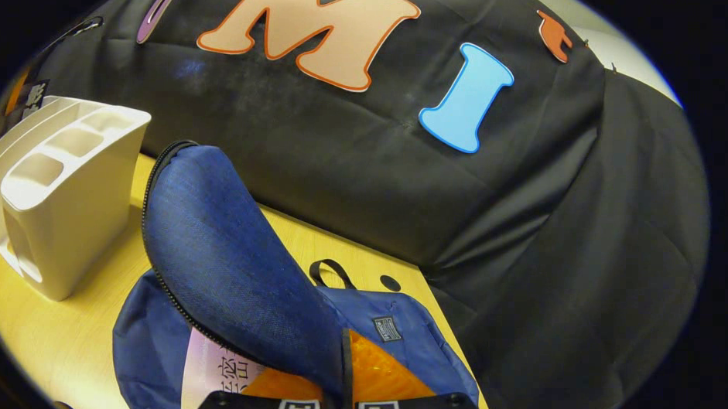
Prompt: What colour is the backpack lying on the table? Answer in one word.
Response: Blue

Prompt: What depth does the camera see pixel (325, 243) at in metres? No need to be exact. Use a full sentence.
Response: From the viewpoint of this photo, pixel (325, 243) is 0.54 m away.

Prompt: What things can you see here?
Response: A backpack, a white compartment holder, letter cutouts, black cloth and a table

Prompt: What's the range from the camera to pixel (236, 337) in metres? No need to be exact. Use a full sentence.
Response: Pixel (236, 337) lies at roughly 0.07 m from the camera.

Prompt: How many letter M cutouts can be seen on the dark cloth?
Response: There is one letter M cutout.

